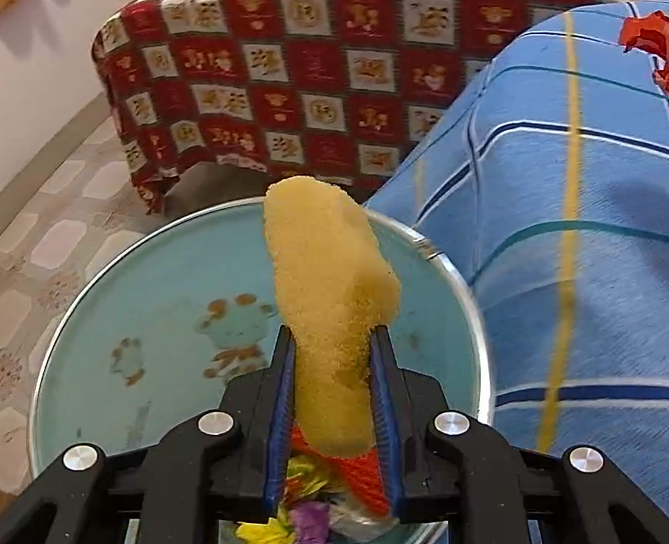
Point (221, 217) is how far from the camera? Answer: Depth: 25.1cm.
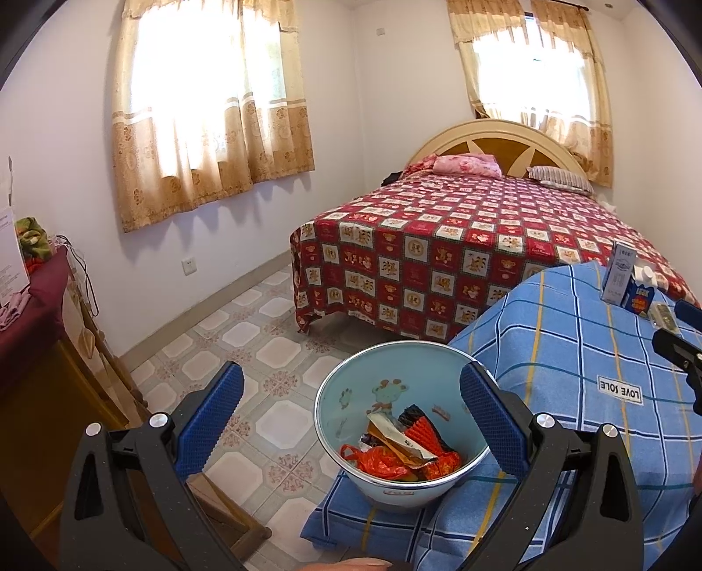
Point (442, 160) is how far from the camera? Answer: Depth: 199.9cm.
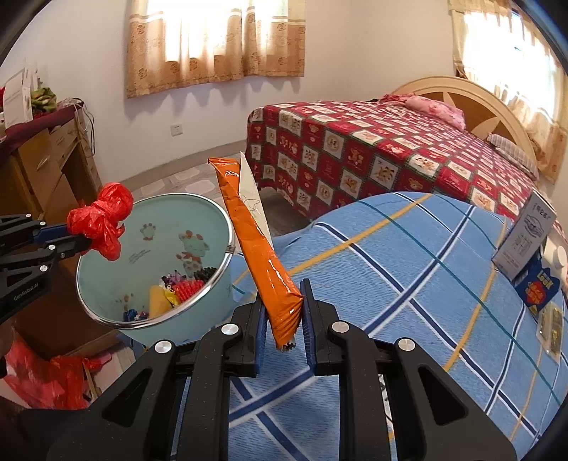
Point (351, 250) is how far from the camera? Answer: Depth: 20.7cm.
